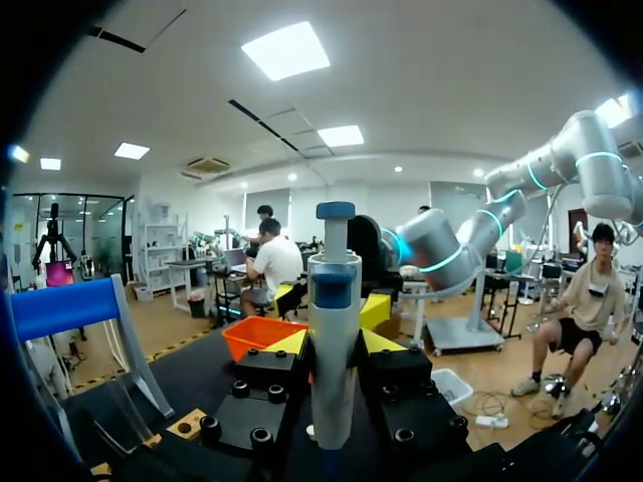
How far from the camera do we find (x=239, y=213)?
248.57 inches

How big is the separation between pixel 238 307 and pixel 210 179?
353.4cm

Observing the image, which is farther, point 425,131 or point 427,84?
point 425,131

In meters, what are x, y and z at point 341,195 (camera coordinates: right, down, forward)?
(0.248, -1.405, 5.264)

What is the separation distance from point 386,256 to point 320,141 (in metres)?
3.268

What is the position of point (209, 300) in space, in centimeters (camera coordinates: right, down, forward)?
(-188.9, 77.4, 286.7)

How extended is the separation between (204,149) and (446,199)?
5.390 meters

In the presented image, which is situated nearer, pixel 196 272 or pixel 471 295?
pixel 471 295

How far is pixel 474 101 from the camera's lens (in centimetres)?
155.5

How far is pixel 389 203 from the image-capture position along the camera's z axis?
5020 millimetres

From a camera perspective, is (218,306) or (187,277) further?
(187,277)

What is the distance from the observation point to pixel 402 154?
3312 millimetres

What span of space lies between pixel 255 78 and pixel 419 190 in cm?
447.7

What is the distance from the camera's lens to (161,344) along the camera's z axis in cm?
158.1

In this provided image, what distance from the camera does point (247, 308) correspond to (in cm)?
207.5

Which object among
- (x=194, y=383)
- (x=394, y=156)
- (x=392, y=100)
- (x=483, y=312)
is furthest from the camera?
(x=394, y=156)

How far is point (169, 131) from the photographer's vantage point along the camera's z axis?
6.435 ft

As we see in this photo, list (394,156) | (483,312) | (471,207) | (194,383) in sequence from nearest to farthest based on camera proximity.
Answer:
(194,383), (483,312), (394,156), (471,207)

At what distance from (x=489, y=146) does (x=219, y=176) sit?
5483 millimetres

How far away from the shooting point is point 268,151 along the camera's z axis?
3323 millimetres

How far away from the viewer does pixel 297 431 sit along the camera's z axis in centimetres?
26.8

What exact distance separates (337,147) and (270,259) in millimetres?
2439

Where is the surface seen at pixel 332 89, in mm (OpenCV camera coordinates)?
(8, -1686, 1767)
